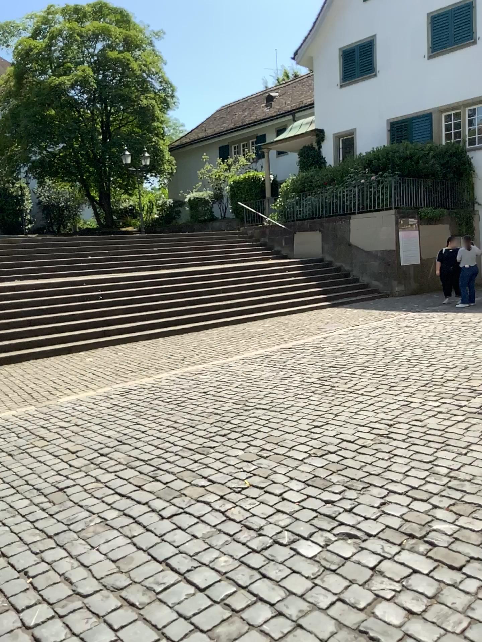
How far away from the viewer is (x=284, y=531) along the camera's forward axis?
9.42 feet

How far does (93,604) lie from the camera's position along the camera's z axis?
2395 millimetres

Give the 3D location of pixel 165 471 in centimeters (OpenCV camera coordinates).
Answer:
(-56, 112, 390)

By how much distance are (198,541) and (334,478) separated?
1095 millimetres

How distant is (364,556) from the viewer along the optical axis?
258 centimetres

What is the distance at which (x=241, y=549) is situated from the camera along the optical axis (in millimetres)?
2730

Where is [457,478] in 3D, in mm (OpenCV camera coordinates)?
(1353, 1007, 3348)

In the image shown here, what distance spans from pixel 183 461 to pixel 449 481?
190cm

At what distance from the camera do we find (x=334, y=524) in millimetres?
2916

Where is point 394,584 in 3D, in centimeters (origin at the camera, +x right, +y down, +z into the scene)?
(67, 117, 235)

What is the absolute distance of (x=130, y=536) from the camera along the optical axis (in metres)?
2.94

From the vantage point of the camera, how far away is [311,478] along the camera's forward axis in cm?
355

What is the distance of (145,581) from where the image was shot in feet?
8.27

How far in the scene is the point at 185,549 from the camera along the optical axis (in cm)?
278
